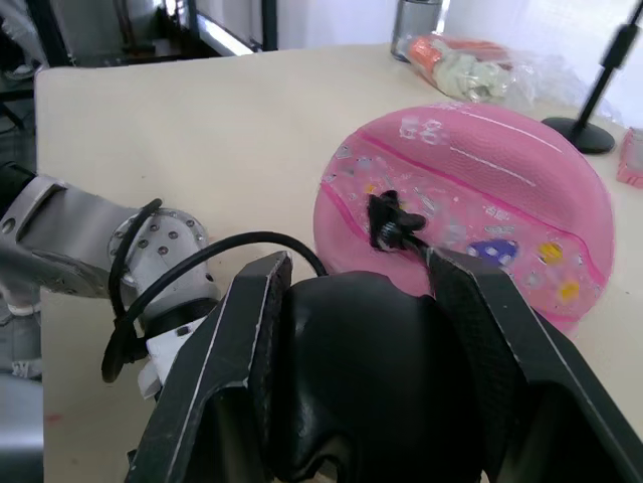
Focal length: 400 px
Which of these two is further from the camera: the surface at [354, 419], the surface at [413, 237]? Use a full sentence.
In this photo, of the surface at [354, 419] and the surface at [413, 237], the more distant one is the surface at [413, 237].
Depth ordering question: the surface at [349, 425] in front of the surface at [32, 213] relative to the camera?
yes
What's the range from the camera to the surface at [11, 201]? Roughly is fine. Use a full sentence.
In this image, the depth of the surface at [11, 201] is roughly 9 in.
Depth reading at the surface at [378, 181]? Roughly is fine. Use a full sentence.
The surface at [378, 181] is at a depth of 10 in.
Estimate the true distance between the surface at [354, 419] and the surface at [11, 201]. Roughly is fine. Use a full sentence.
As the crow flies, the surface at [354, 419] to the surface at [11, 201] is 10 in.
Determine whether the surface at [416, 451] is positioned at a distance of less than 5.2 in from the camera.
yes
